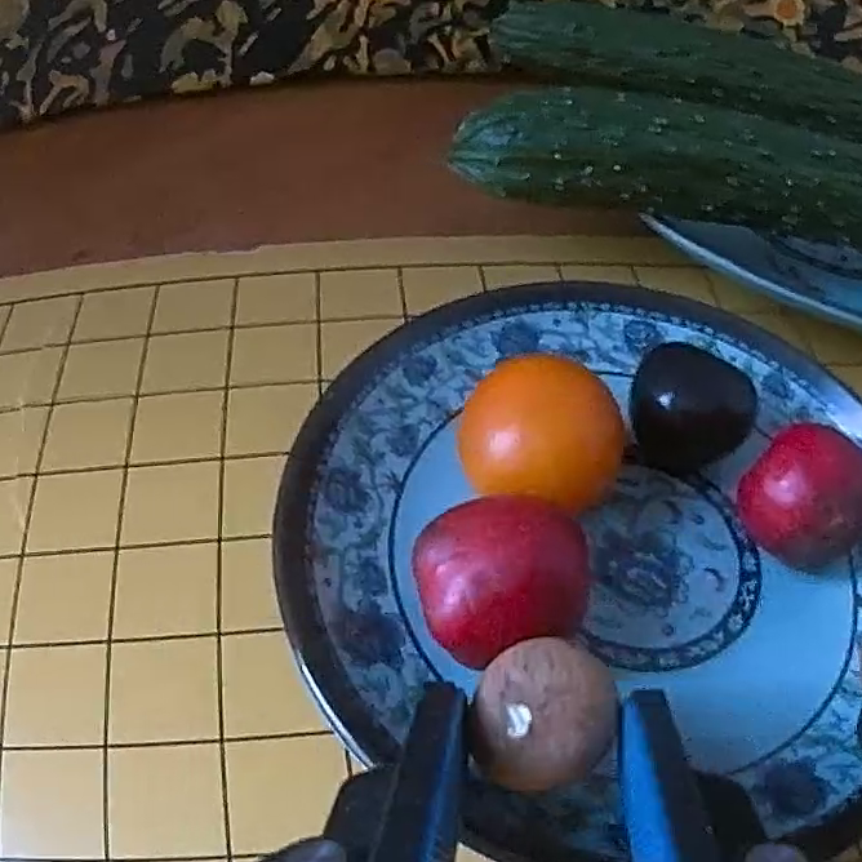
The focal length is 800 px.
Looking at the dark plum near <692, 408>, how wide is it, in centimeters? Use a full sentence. To grasp the dark plum near <692, 408>, the gripper must open about 2.9cm.
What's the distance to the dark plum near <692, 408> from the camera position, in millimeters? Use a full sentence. Relative to the camera, the dark plum near <692, 408> sits at a depth of 170mm.
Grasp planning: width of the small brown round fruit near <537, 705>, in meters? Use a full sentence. For the small brown round fruit near <537, 705>, the width is 0.022m.
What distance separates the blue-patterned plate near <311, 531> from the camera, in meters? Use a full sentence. The blue-patterned plate near <311, 531> has a depth from the camera of 0.151m.
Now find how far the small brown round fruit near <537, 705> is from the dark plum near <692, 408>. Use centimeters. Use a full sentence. As the crow flies, the dark plum near <692, 408> to the small brown round fruit near <537, 705> is 8.3cm.
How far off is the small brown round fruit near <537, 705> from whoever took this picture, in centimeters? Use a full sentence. Relative to the camera, the small brown round fruit near <537, 705> sits at a depth of 11.4cm.
